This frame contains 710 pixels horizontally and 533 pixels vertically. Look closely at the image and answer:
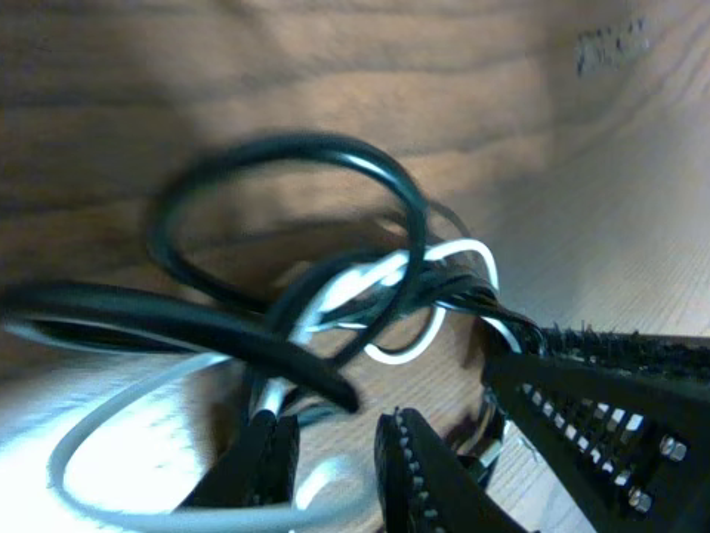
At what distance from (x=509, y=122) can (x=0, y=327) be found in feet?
0.56

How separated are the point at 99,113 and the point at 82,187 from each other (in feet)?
0.05

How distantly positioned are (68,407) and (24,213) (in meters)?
0.04

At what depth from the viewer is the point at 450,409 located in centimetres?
19.1

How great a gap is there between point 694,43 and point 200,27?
33.5cm

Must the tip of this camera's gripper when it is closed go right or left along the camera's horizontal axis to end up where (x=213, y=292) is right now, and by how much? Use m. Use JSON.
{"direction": "left", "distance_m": 0.029}

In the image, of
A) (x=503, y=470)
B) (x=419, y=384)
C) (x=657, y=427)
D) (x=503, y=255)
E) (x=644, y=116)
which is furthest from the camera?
(x=644, y=116)

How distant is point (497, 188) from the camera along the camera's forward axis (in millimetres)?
186

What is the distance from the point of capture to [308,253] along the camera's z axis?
0.13 m

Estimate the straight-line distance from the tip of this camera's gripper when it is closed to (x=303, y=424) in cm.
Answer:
4.5

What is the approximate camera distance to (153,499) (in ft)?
0.36

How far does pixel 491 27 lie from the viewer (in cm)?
16.5

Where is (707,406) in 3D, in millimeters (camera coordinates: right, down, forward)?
(97, 38, 133)

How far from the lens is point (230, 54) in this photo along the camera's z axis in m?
0.10

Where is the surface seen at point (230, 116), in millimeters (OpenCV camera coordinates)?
(-28, -34, 107)

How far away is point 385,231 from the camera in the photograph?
0.15 m

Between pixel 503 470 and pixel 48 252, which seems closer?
pixel 48 252

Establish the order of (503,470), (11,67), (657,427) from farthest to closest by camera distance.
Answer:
(503,470)
(657,427)
(11,67)

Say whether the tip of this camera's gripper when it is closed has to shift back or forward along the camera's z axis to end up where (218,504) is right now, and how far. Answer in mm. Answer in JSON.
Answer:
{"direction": "back", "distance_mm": 35}

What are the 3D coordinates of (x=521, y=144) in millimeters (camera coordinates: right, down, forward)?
(66, -48, 191)

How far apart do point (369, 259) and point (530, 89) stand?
10.6 centimetres

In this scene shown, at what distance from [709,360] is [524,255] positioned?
0.244 feet

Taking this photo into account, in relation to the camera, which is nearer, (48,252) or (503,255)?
(48,252)

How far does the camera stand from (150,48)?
0.09m

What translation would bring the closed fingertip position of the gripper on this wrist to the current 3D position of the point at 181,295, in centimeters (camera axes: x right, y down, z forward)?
(-3.5, -2.7, 1.1)

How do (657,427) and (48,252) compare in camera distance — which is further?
(657,427)

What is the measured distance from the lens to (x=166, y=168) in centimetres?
10.0
